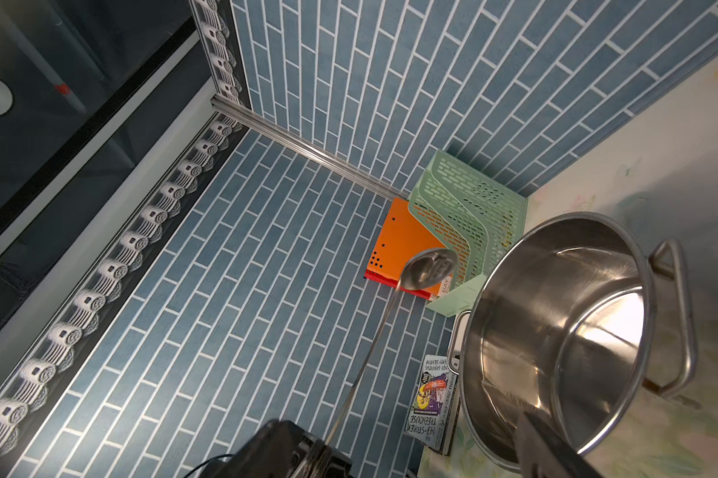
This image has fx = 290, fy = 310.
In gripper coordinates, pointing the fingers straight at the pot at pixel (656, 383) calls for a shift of 0.183 m to the right and 0.073 m down.
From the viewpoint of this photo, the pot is 0.203 m away.
